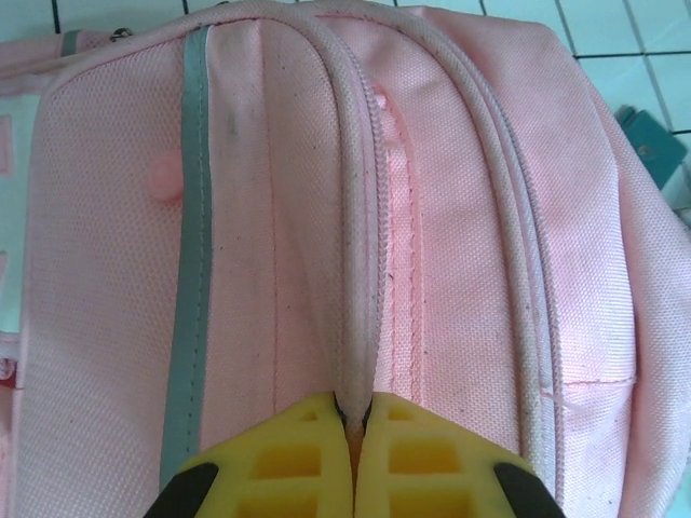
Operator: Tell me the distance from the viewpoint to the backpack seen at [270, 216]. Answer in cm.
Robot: 11.1 cm
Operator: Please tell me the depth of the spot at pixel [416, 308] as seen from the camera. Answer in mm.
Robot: 117 mm
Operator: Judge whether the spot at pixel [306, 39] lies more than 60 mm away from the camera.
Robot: yep
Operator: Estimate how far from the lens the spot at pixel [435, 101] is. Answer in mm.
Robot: 127 mm
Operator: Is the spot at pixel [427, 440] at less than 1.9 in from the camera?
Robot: nope
